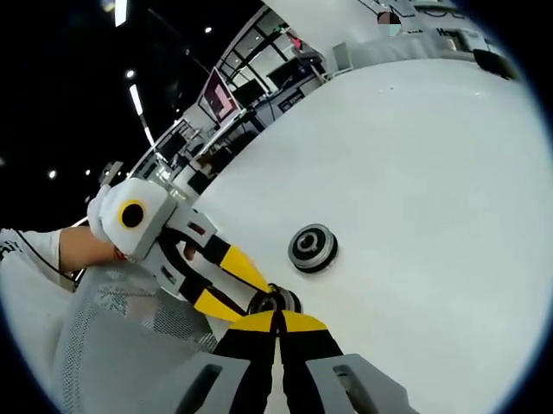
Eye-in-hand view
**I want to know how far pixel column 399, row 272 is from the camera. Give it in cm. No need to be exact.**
11

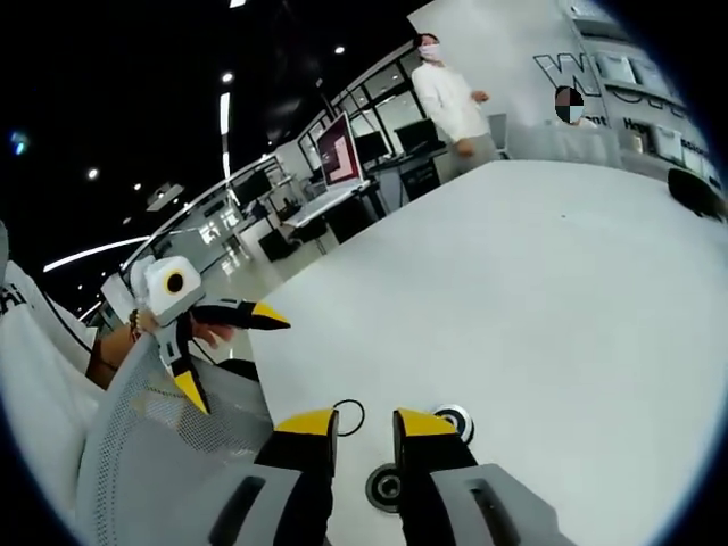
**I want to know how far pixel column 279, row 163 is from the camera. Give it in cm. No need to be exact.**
435

